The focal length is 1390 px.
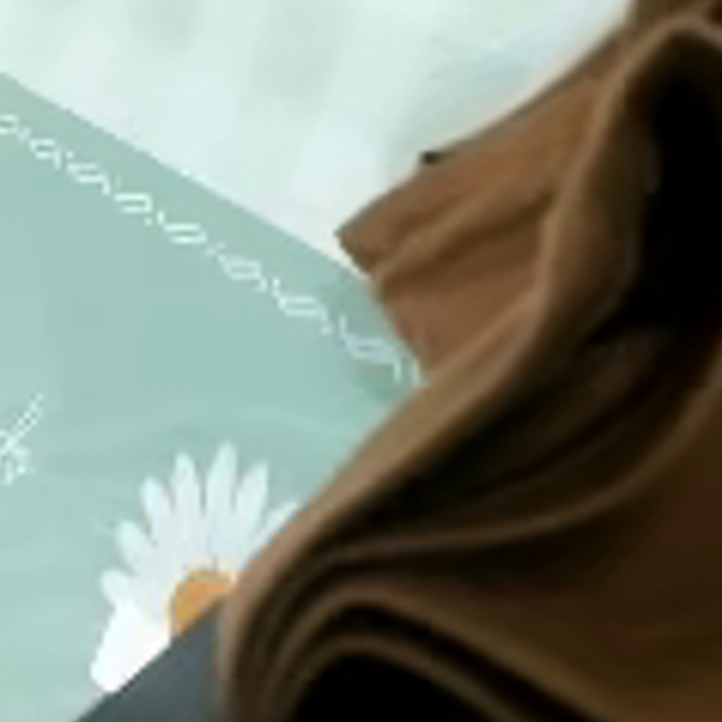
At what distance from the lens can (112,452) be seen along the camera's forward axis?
53.6cm

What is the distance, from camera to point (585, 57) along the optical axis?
0.404m

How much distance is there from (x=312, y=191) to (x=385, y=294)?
0.184ft

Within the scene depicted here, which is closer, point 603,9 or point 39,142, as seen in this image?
point 603,9

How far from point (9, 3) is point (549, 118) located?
310 millimetres

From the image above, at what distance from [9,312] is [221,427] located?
0.498ft

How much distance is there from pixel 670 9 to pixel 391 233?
108 mm

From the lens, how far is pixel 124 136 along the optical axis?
21.70 inches

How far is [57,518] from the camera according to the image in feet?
1.822

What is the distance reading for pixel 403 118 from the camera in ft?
1.479

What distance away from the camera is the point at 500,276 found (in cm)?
41.3

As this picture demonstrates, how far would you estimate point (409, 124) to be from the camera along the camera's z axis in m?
0.449

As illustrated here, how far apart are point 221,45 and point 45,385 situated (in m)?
0.160

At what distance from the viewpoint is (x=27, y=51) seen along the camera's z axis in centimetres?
60.3

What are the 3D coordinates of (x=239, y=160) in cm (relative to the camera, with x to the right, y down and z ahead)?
(-4.4, -7.3, 50.2)

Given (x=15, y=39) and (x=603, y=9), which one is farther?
(x=15, y=39)

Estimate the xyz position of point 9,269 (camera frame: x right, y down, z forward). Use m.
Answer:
(-0.154, -0.040, 0.599)

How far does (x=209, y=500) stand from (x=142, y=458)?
0.043 m

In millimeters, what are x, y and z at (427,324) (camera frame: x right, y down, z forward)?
(20, -11, 425)

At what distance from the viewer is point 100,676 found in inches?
20.64

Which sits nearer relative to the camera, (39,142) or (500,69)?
(500,69)
